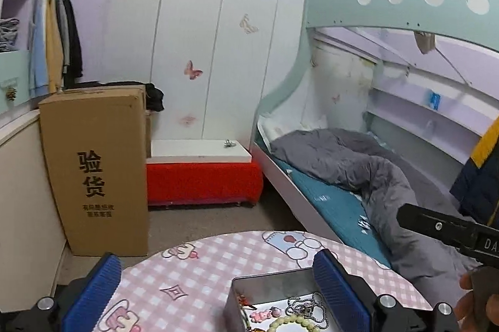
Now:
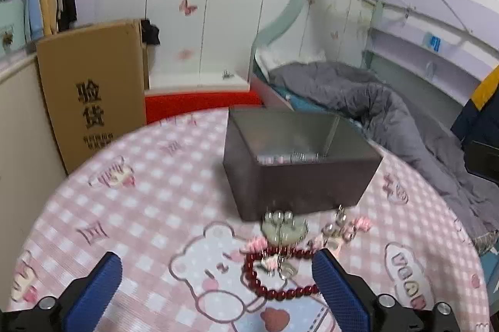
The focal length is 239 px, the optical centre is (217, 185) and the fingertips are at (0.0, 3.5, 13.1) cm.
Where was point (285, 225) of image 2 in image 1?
out of view
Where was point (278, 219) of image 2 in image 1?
out of view
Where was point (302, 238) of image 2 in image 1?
out of view
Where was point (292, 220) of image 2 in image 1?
out of view
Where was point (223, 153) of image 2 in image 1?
[224, 307]
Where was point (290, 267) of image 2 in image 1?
out of view
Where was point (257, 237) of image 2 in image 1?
out of view
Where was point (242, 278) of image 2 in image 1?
out of view
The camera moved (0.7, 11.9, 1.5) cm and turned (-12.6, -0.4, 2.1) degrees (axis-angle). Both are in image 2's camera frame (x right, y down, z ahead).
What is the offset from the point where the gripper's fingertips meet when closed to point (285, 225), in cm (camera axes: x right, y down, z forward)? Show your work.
Same point in image 1: out of view, so can't triangulate
Depth by eye ≈ 20.2 cm
Right of the camera ≈ 6.0 cm
Down from the camera ≈ 3.5 cm
From the fingertips = (right, down, depth) − fingertips = (6.0, 3.5, 20.2) − (0.0, 3.5, 13.1) = (6.0, 0.0, 7.1) cm
Would closing now pinch that exact spot? no
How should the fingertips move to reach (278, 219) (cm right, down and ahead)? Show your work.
Same point in image 1: out of view, so can't triangulate
Depth by eye ≈ 20.2 cm
Right of the camera = (x − centre x) × depth ÷ focal length = (278 − 217) × 20.2 ÷ 239 = 5.2 cm
Down from the camera = (y − centre y) × depth ÷ focal length = (219 − 185) × 20.2 ÷ 239 = 2.9 cm
From the fingertips = (right, down, depth) − fingertips = (5.2, 2.9, 20.2) − (0.0, 3.5, 13.1) = (5.2, -0.6, 7.1) cm
Would closing now pinch that exact spot? no
